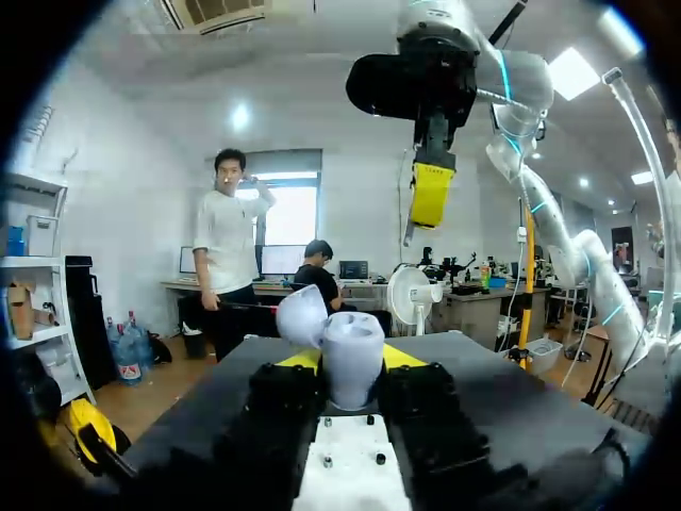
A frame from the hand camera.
The range from the camera to the spot at pixel (363,184) is 9.4 feet.
The z-distance from the camera to the spot at pixel (474,254) is 8.1 feet.
The camera's distance to the spot at pixel (533,248) comes out to 2.6 feet.
